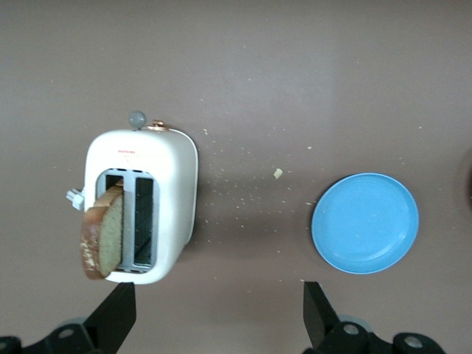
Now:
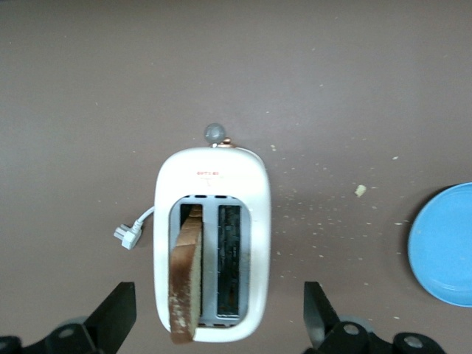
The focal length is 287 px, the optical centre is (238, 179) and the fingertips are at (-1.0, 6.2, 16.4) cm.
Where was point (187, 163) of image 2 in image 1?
[111, 142]
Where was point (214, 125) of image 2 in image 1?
[136, 112]
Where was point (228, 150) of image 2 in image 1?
[145, 134]
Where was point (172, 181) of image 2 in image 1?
[99, 156]
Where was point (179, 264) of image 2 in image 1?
[90, 219]
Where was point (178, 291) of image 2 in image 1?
[88, 239]
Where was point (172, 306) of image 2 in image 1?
[83, 250]
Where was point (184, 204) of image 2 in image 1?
[108, 175]
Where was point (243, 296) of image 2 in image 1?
[154, 250]
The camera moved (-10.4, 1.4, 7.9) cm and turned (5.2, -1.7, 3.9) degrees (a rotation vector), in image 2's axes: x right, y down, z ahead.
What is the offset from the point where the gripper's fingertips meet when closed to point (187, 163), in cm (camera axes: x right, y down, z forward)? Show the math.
Match in image 1: (111, 142)
Lens distortion: small
Corrected for the turn = (111, 142) rotated by (-5.2, 1.7, -3.9) degrees = (120, 177)
Shift in x = 120 - 187 = -67 px
Pixels from centre = 120 - 238 = -118 px
Depth = (focal length * move right - pixels from centre * move ahead) / shift = (287 * (-10.4) - (-118) * 7.9) / (-67) = (-2984.8 - (-932.2)) / (-67) = -2052.6 / (-67) = 30.6 cm
Right of the camera = (x - centre x) * depth / focal length = (187 - 238) * 30.6 / 287 = -5.4 cm
Down from the camera = (y - centre y) * depth / focal length = (163 - 179) * 30.6 / 287 = -1.7 cm
From the fingertips = (right, down, depth) - fingertips = (-5.4, -1.7, 30.6) - (-1.0, 6.2, 16.4) = (-4.4, -7.9, 14.2) cm
Between the fingers? no
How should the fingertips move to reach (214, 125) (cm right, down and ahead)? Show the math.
Match in image 1: (136, 112)
Lens distortion: small
Corrected for the turn = (136, 112) rotated by (-5.2, 1.7, -3.9) degrees = (144, 146)
Shift in x = 144 - 214 = -70 px
Pixels from centre = 144 - 238 = -94 px
Depth = (focal length * move right - pixels from centre * move ahead) / shift = (287 * (-10.4) - (-94) * 7.9) / (-70) = (-2984.8 - (-742.6)) / (-70) = -2242.2 / (-70) = 32.0 cm
Right of the camera = (x - centre x) * depth / focal length = (214 - 238) * 32.0 / 287 = -2.7 cm
Down from the camera = (y - centre y) * depth / focal length = (125 - 179) * 32.0 / 287 = -6.0 cm
From the fingertips = (right, down, depth) - fingertips = (-2.7, -6.0, 32.0) - (-1.0, 6.2, 16.4) = (-1.7, -12.2, 15.6) cm
Between the fingers? no
